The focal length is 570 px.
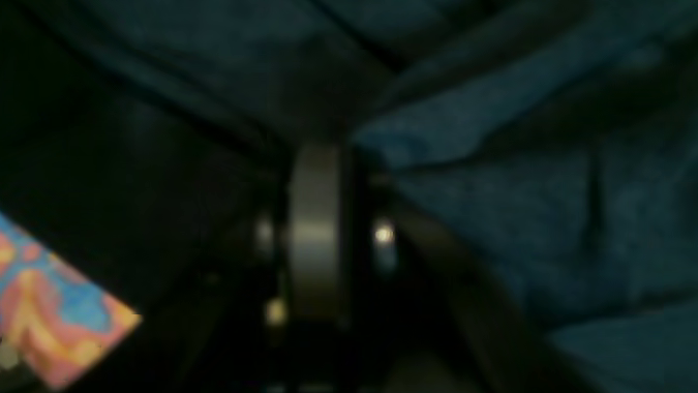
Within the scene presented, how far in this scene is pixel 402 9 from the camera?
6.17 inches

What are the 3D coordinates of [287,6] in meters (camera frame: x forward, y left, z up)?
(0.157, 0.017, 0.052)

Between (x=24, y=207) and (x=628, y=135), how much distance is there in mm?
160

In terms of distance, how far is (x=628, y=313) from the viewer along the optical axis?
0.147m

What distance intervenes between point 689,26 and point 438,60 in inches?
2.79

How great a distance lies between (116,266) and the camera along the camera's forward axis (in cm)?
14.9

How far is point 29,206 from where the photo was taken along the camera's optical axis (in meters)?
0.152

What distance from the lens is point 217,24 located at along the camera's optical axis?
0.531 feet

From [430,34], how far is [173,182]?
0.260ft

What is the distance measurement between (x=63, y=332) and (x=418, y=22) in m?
0.130

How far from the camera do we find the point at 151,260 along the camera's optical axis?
14.7 cm

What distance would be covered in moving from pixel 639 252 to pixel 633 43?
0.055 meters

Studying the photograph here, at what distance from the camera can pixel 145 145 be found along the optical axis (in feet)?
0.497

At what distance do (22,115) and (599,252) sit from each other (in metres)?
0.159

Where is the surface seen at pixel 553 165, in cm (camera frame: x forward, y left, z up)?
(14.5, -5.1, 0.7)

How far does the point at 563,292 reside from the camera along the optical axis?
0.147 metres

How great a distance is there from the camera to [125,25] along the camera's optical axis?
164 millimetres

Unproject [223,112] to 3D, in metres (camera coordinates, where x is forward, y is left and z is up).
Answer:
(0.149, 0.033, 0.022)
